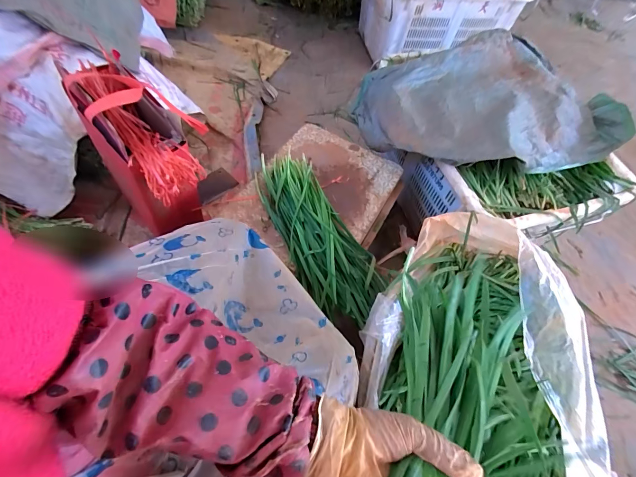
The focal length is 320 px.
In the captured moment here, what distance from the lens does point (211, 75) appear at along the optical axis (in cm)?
137.9

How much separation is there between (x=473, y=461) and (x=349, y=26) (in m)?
1.908

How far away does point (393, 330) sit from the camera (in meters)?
0.545

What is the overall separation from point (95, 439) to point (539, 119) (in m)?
1.037

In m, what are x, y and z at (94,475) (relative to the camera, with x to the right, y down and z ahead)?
(-0.174, 0.185, 0.252)

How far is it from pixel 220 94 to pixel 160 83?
386 mm

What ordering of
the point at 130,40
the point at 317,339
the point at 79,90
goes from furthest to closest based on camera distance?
1. the point at 130,40
2. the point at 79,90
3. the point at 317,339

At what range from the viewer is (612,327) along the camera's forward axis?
3.148ft

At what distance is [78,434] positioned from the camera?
219 millimetres

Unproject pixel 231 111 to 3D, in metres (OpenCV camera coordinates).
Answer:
(-0.345, -0.509, 1.292)

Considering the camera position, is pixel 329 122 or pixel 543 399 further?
pixel 329 122

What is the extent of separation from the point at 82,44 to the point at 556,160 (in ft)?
4.052

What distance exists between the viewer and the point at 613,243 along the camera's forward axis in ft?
3.591

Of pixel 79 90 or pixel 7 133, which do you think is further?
pixel 7 133

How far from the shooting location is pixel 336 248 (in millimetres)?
664

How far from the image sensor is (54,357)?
0.202 metres

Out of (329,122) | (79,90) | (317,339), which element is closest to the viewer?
(317,339)

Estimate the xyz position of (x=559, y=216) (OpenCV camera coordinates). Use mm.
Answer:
(543, -50, 728)

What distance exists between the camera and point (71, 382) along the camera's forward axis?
20.5cm

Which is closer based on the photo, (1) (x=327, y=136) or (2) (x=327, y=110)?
(1) (x=327, y=136)

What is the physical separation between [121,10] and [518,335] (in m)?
1.321

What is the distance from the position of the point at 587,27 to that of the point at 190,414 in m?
2.680

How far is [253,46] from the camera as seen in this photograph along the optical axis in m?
1.526
